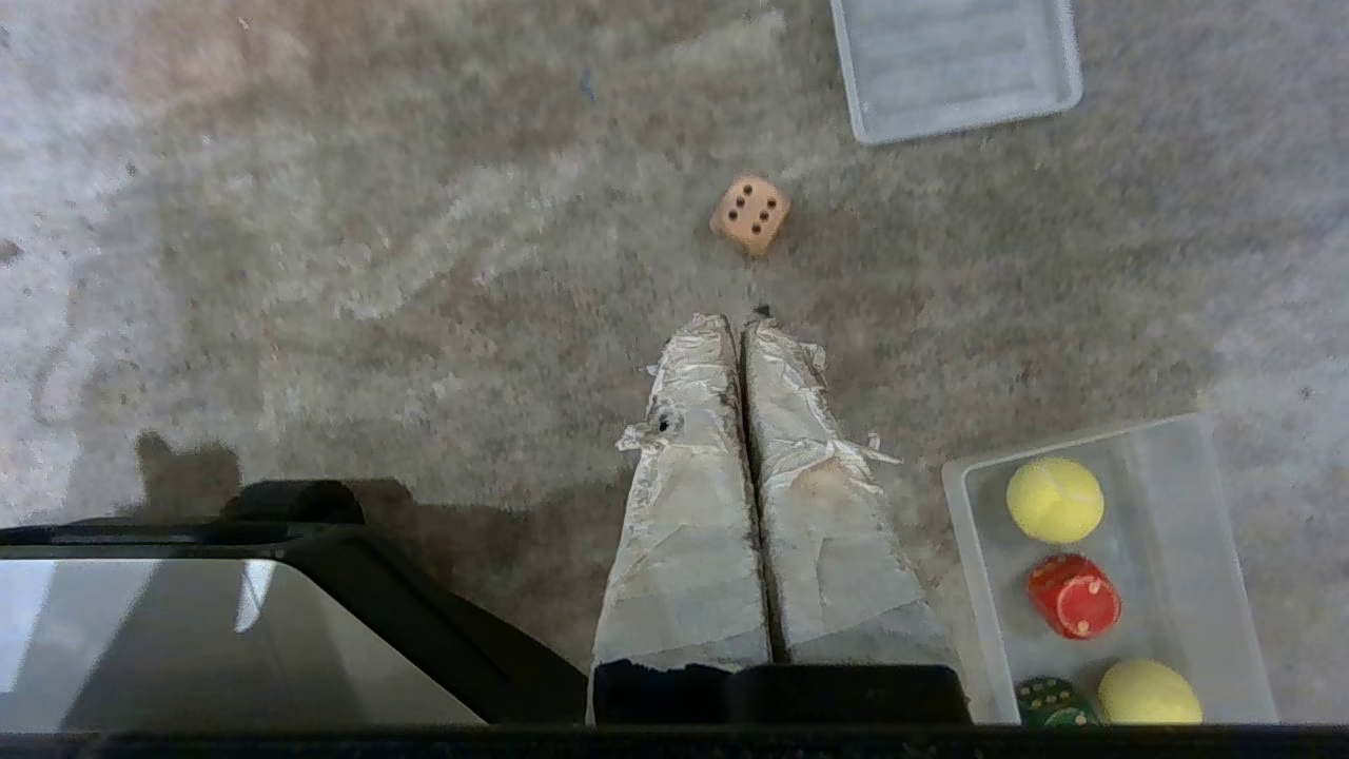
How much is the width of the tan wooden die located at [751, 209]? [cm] 4.8 cm
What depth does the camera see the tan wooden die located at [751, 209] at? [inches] 20.3 in
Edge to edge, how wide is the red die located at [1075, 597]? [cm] 5.4 cm
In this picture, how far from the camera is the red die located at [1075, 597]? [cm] 50.0 cm
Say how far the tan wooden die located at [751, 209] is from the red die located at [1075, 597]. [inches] 14.9 in
